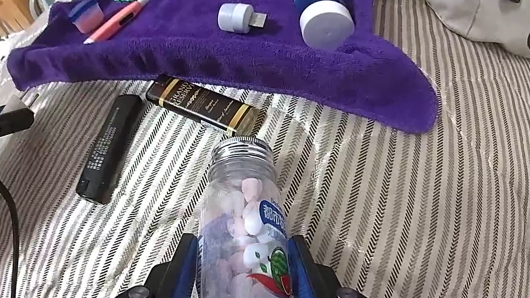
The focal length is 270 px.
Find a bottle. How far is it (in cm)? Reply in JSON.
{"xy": [243, 285], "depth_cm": 8.3}
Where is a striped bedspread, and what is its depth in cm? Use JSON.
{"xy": [471, 219], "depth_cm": 11.3}
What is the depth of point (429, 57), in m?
0.16
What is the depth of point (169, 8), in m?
0.23
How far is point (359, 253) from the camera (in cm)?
12.0
